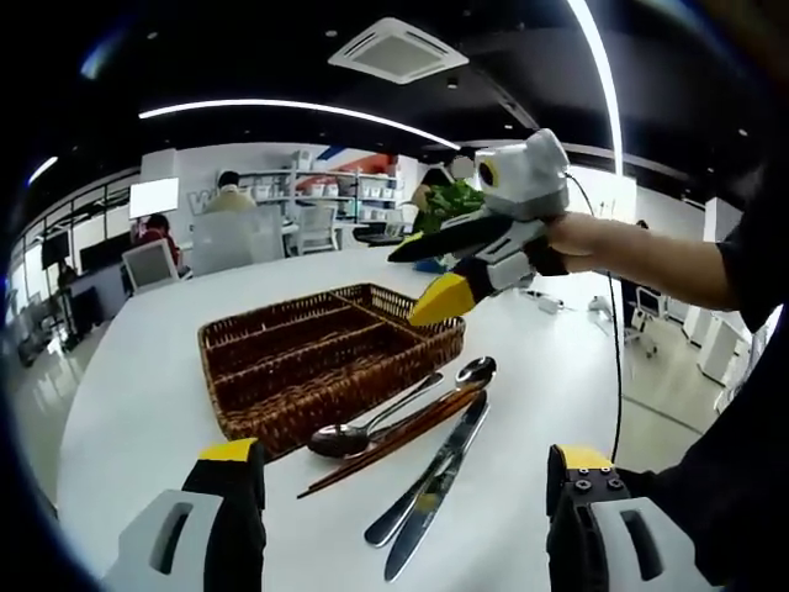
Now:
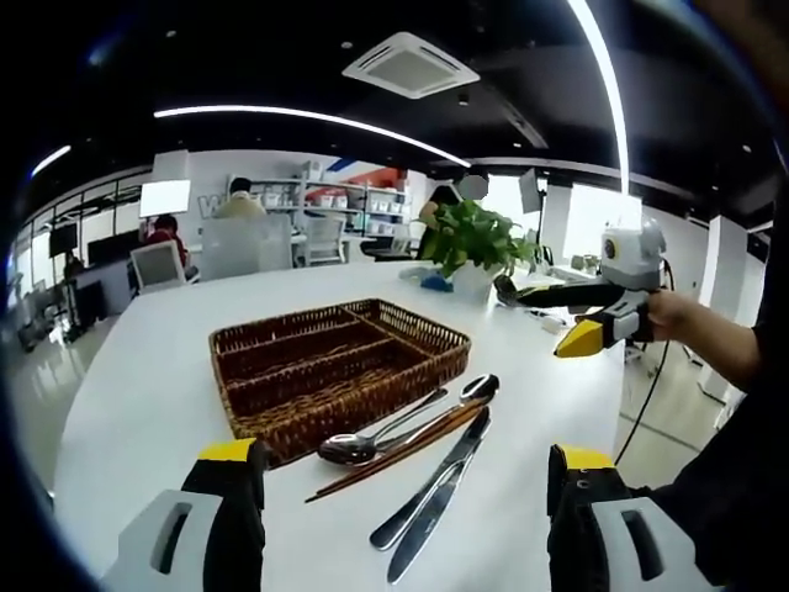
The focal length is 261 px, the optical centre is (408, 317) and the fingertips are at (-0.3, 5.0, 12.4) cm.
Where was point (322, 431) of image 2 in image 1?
[312, 423]
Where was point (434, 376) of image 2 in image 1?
[428, 360]
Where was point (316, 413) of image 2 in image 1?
[304, 404]
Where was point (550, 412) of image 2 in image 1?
[548, 395]
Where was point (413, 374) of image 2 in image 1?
[406, 358]
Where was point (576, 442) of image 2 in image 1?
[576, 425]
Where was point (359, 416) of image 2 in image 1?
[350, 405]
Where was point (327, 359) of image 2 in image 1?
[317, 347]
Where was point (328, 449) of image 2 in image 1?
[319, 441]
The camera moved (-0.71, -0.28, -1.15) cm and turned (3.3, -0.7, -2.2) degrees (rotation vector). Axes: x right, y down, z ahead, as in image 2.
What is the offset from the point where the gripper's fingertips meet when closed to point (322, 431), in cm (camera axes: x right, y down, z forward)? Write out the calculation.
In image 1: (312, 423)
Lens distortion: too large to triangulate
Estimated depth: about 21.2 cm
Right of the camera: about -7.9 cm
Down from the camera: about 10.4 cm
Offset = (right, down, depth) - fingertips = (-7.9, 10.4, 21.2) - (-0.3, 5.0, 12.4) = (-7.6, 5.4, 8.8) cm
Between the fingers? no
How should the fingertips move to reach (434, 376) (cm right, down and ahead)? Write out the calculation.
In image 1: (428, 360)
Lens distortion: small
Without the rotation = (428, 360) rotated by (-3.3, 0.7, 2.2) degrees = (429, 376)
Parallax in x = 429 - 434 = -5 px, too small to triangulate
Estimated depth: about 32.4 cm
Right of the camera: about 3.3 cm
Down from the camera: about 7.5 cm
Offset = (right, down, depth) - fingertips = (3.3, 7.5, 32.4) - (-0.3, 5.0, 12.4) = (3.6, 2.5, 20.0) cm
Between the fingers? no
